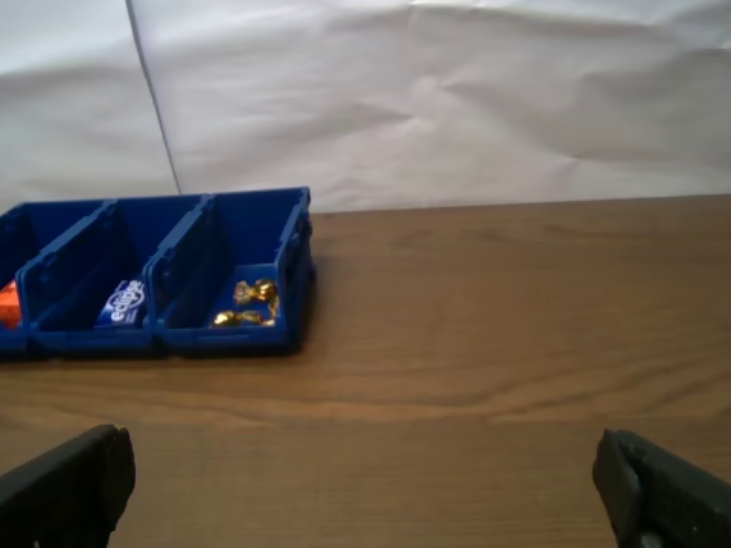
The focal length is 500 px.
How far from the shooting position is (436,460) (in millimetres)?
294

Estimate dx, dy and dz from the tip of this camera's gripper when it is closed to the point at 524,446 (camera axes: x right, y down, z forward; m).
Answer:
(0.095, 0.073, 0.199)

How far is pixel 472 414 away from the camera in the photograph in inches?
12.68

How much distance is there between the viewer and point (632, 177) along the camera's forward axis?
0.578 metres

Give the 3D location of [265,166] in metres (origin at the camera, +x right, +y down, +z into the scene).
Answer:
(-0.114, -0.123, 0.575)

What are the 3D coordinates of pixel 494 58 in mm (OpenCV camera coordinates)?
(132, -220, 509)

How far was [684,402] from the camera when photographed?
0.318 metres

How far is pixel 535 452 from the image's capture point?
0.293m

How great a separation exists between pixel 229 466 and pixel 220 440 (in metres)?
0.023

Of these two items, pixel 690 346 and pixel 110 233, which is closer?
pixel 690 346

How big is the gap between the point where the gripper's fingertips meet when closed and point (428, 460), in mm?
214

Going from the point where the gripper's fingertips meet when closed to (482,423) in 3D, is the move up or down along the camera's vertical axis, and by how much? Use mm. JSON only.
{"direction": "down", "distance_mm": 64}

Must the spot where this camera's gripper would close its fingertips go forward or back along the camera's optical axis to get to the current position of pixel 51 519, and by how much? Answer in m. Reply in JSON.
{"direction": "back", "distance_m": 0.028}

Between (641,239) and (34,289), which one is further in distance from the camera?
(641,239)

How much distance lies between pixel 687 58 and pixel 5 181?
0.793 meters

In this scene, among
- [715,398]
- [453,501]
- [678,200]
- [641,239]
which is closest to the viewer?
[453,501]

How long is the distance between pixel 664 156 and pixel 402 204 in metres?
0.304

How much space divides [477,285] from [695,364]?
178mm

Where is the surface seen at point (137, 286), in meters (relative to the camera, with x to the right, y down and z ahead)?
(-0.205, 0.012, 0.449)

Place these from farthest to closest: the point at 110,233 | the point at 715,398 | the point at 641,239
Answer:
the point at 641,239 → the point at 110,233 → the point at 715,398

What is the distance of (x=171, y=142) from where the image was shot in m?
0.568

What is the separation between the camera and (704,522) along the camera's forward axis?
69 millimetres

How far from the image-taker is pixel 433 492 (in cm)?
27.6

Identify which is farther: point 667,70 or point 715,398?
point 667,70

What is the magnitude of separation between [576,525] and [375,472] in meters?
0.110

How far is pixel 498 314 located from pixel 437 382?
9.8 cm

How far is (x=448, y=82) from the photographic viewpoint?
1.703 ft
